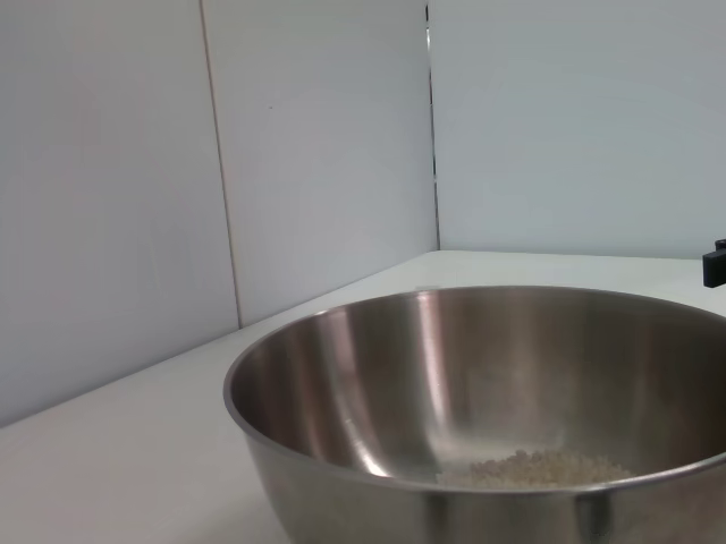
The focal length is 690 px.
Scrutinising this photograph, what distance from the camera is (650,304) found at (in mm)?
353

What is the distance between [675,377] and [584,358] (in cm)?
5.1

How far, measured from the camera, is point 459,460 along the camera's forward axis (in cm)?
38.3

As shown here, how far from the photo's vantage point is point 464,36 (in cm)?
88.8

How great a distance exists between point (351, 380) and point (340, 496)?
0.17 metres

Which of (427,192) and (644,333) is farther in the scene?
(427,192)

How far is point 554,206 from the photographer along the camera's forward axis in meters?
0.86

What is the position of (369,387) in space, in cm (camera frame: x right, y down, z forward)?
(0.8, 6.3, 38.7)

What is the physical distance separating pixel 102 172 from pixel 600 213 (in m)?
0.57

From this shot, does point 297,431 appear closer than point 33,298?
Yes

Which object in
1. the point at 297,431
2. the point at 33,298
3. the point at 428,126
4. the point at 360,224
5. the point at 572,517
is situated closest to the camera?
the point at 572,517

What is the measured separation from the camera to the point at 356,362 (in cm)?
38.6

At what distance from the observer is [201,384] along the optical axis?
538 millimetres

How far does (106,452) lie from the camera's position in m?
0.43

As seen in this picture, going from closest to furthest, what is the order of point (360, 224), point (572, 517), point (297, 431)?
point (572, 517) → point (297, 431) → point (360, 224)

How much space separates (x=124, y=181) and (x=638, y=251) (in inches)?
22.85

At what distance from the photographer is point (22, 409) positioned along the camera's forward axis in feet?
1.65

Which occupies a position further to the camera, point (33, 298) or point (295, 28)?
point (295, 28)

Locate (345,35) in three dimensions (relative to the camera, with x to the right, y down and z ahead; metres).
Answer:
(-0.011, -0.268, 0.776)

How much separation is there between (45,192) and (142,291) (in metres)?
0.11

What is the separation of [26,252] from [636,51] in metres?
0.65

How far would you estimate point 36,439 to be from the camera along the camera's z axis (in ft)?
1.53

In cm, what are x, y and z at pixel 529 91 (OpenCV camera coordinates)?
(21.2, -22.5, 85.0)
